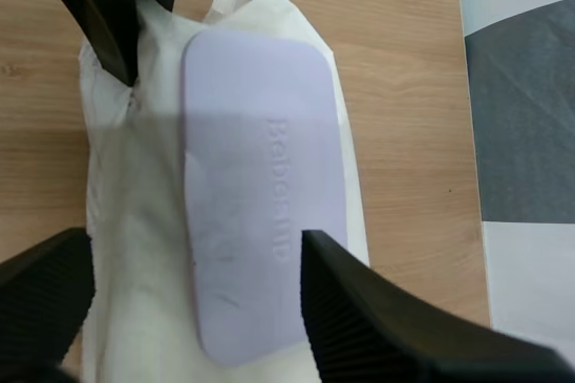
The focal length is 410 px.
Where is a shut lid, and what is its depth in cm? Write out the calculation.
Location: (260, 195)
Edge pixels: (256, 33), (273, 352)
Size in pixels = √((273 − 256)² + (352 − 33)²) = 319 px
Real size ≈ 11.5 cm
Distance from the camera = focal length × real size / size in pixels = 410 × 11.5 / 319 = 14.8 cm
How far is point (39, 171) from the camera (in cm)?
17.7
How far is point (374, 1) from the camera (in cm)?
29.1
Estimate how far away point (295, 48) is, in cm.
16.2
